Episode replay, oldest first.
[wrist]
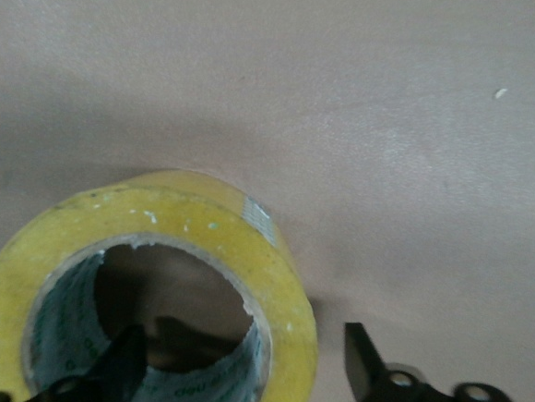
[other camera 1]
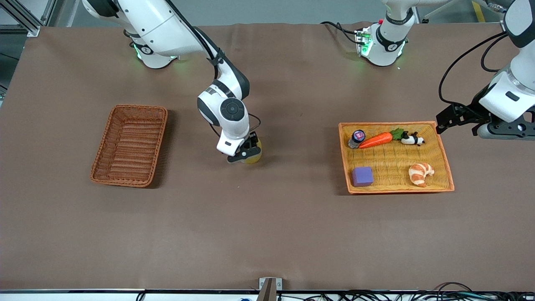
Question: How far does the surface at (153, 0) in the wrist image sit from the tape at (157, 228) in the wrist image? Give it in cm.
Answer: Somewhere around 9.2 centimetres.

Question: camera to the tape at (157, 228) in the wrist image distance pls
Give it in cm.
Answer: Depth: 10.5 centimetres.

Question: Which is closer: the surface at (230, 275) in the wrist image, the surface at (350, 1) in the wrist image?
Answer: The surface at (230, 275) in the wrist image is nearer the lens.

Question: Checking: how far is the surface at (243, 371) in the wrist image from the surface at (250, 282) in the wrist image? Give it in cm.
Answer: It's about 5.5 centimetres.

